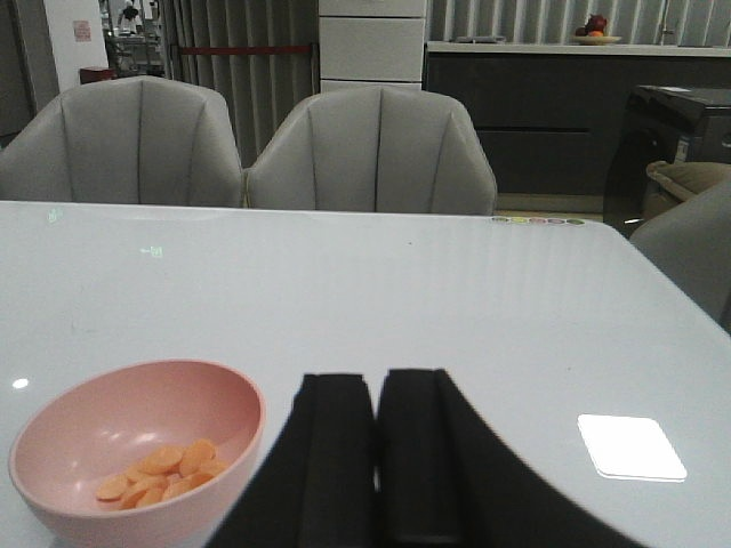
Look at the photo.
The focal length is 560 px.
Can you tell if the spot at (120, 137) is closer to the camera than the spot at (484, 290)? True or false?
False
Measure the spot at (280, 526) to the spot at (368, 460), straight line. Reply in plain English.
The Euclidean distance from the spot at (280, 526) to the spot at (368, 460) measures 2.1 centimeters.
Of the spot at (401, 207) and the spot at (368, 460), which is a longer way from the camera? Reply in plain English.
Of the spot at (401, 207) and the spot at (368, 460), the one with the larger depth is the spot at (401, 207).
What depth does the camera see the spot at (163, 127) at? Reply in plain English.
Measured from the camera, the spot at (163, 127) is 115.2 centimeters away.
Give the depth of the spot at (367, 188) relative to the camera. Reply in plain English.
The spot at (367, 188) sits 115.8 centimeters from the camera.
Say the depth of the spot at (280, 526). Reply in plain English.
The spot at (280, 526) has a depth from the camera of 6.7 centimeters.
